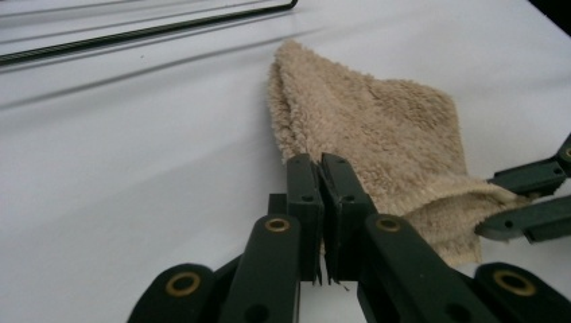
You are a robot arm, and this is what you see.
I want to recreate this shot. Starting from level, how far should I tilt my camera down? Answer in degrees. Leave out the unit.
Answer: 57
